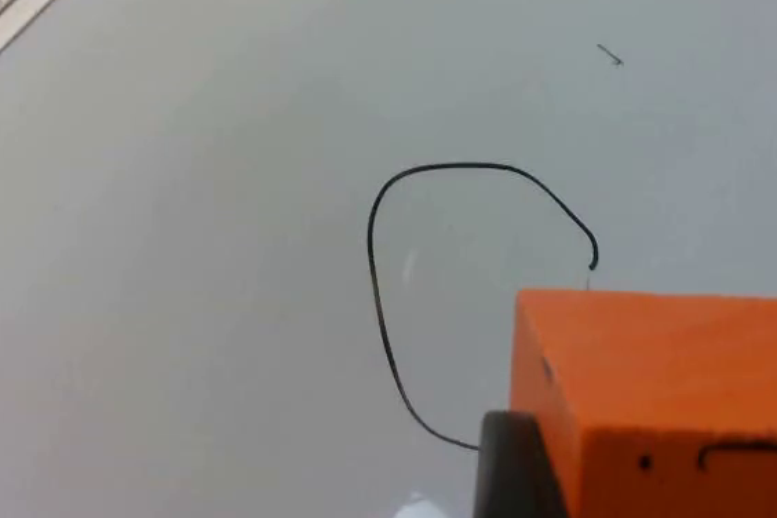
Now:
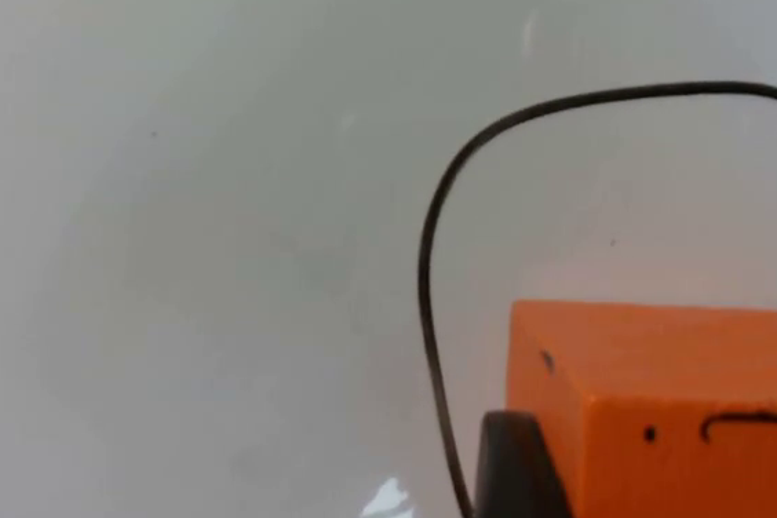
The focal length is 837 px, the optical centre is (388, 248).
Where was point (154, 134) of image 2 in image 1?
[254, 169]
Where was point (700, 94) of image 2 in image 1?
[482, 168]
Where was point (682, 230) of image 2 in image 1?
[477, 223]
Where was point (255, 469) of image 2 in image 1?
[288, 320]
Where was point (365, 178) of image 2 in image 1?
[344, 193]
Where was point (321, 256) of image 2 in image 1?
[323, 225]
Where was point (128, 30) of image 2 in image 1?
[247, 127]
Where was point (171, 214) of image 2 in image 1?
[258, 203]
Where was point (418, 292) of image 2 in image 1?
[365, 243]
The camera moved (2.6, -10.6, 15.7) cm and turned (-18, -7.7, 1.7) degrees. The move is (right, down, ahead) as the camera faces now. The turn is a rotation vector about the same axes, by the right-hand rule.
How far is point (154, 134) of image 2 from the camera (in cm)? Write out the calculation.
Match in image 1: (254, 169)
Lens distortion: small
Corrected for the turn = (254, 169) rotated by (18, 7.7, -1.7) degrees = (356, -109)
Parallax in y = -109 - 134 = -243 px
Pixels from centre = -109 - 248 = -357 px
Depth = (focal length × move down - pixels from centre × move ahead) / parallax = (837 × (-10.6) - (-357) × 15.7) / (-243) = (-8872.2 - (-5604.9)) / (-243) = -3267.3 / (-243) = 13.4 cm
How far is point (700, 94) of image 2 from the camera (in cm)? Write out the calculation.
Match in image 1: (482, 168)
Lens distortion: small
Corrected for the turn = (482, 168) rotated by (18, 7.7, -1.7) degrees = (606, -127)
Parallax in y = -127 - 94 = -221 px
Pixels from centre = -127 - 248 = -375 px
Depth = (focal length × move down - pixels from centre × move ahead) / parallax = (837 × (-10.6) - (-375) × 15.7) / (-221) = (-8872.2 - (-5887.5)) / (-221) = -2984.7 / (-221) = 13.5 cm
